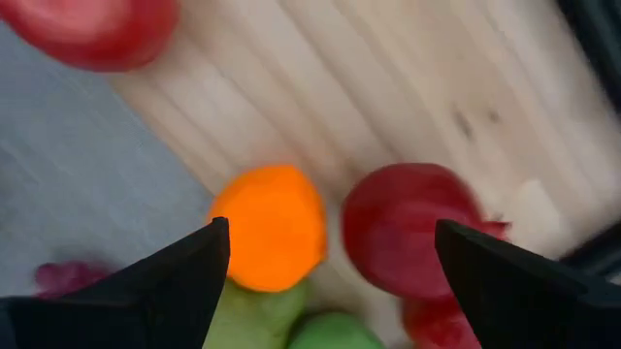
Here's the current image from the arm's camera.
Q1. Is the spot at pixel (293, 300) at a shallower depth than the spot at pixel (401, 231)?
A1. no

Q2. If I'm looking through this camera, how far away is the dark red fruit at (412, 228)?
A2. 6.2 in

Q3. distance camera the spot at pixel (427, 200)
A3. 6.2 in

Q4. What's the camera depth reading for the spot at pixel (227, 162)?
A4. 8.7 in

Q5. Camera distance of the spot at pixel (452, 101)?
A5. 8.4 in

